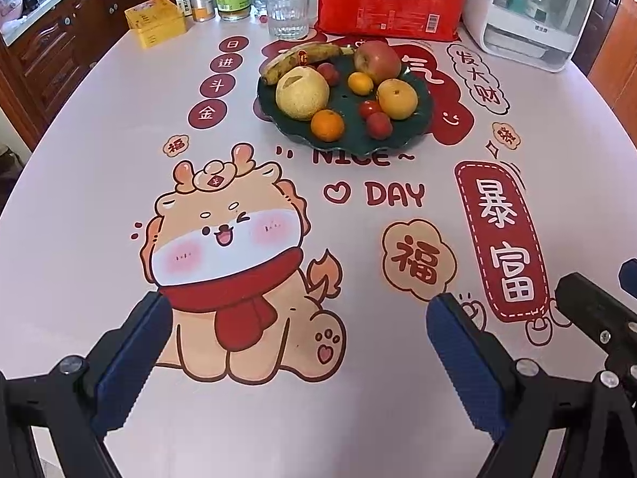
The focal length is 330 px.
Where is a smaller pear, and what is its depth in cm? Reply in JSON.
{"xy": [398, 99], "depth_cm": 38.3}
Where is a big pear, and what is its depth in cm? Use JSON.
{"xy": [302, 93], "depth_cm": 37.5}
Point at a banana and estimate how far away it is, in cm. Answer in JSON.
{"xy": [303, 58], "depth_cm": 44.6}
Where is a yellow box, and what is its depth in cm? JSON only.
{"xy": [156, 21], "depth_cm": 54.6}
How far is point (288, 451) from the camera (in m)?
0.218
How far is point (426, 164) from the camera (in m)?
0.383
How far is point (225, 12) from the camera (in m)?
0.598
